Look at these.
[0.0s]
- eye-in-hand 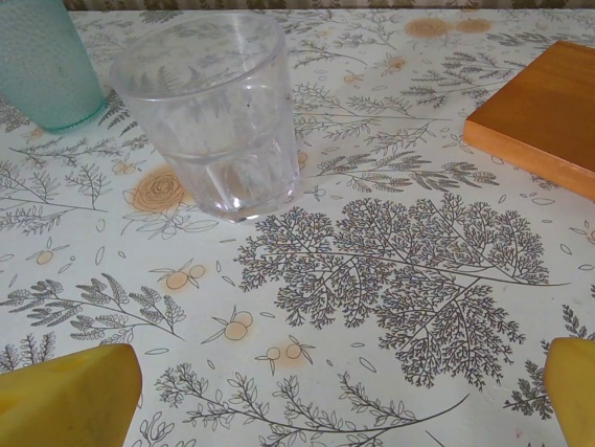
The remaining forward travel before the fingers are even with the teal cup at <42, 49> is 22.8 centimeters.
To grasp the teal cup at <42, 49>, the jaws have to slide left.
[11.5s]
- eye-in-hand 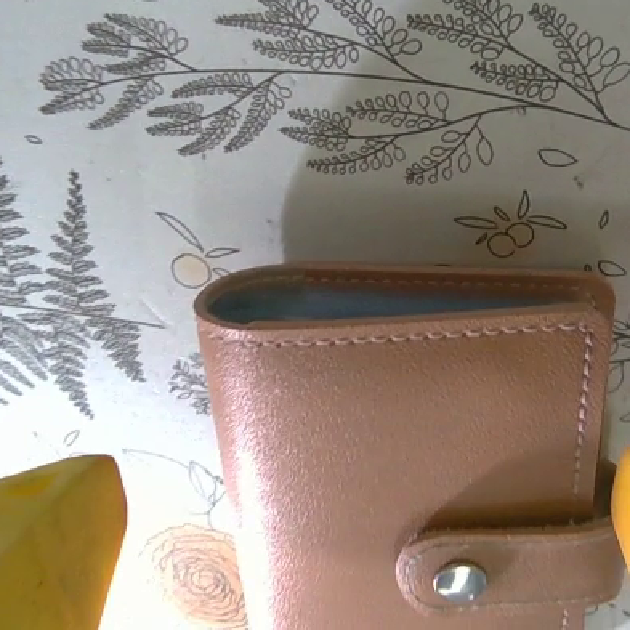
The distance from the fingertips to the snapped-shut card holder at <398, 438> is 1.5 centimeters.
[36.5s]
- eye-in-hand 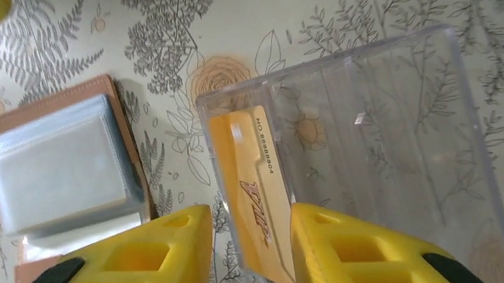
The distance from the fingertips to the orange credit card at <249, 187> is 6.9 centimeters.
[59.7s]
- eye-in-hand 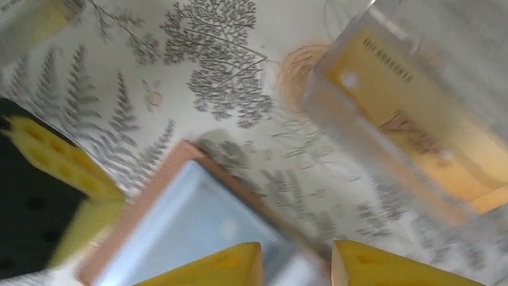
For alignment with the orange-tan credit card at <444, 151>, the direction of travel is right.
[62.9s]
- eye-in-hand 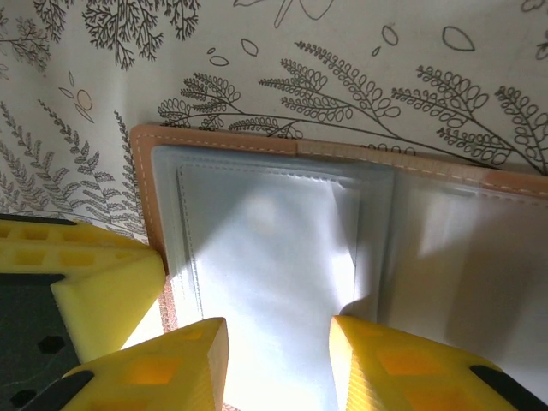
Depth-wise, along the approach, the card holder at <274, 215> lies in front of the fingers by 1.1 centimeters.
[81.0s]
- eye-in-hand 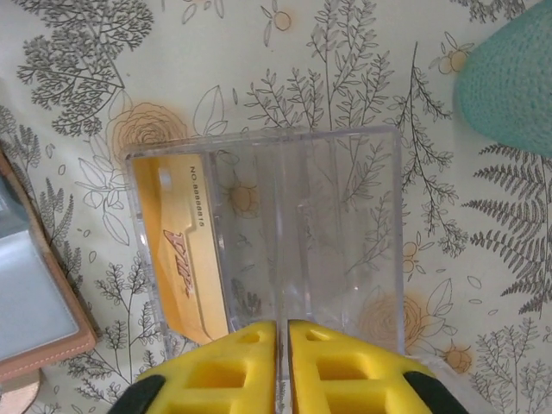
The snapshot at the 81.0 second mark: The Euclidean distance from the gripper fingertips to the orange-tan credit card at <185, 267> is 7.5 centimeters.
